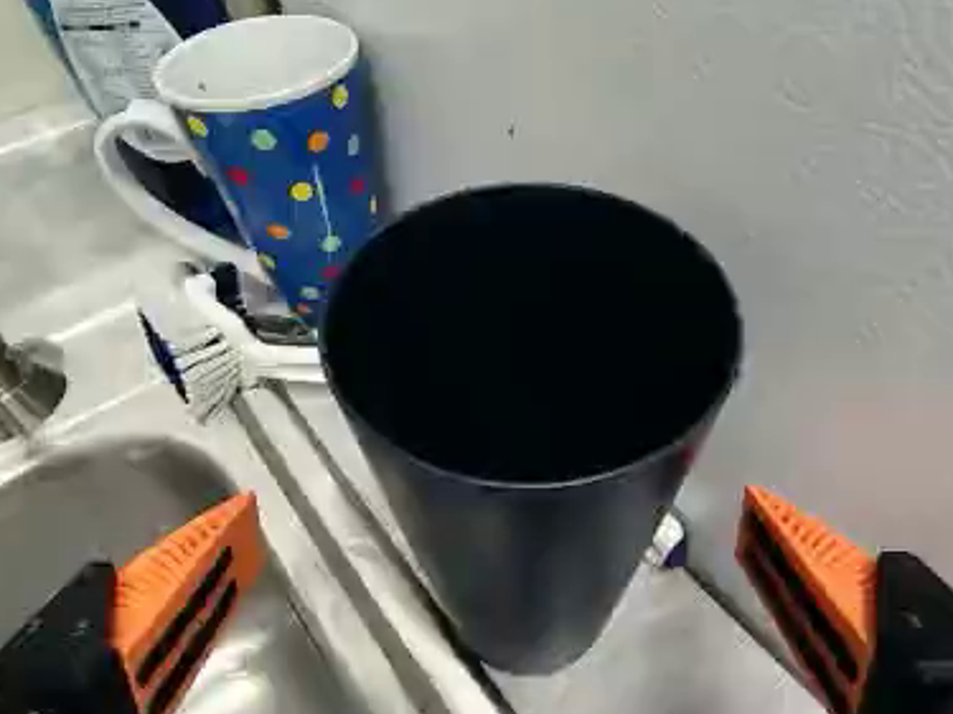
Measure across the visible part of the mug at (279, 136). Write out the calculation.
Physical size ~ 9.1 cm
Endpoints: (229, 199), (357, 41)
Apparent size = sqrt((357 - 229)**2 + (199 - 41)**2) = 203 px
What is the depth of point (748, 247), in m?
0.158
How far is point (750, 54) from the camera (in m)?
0.132
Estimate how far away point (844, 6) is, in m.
0.113
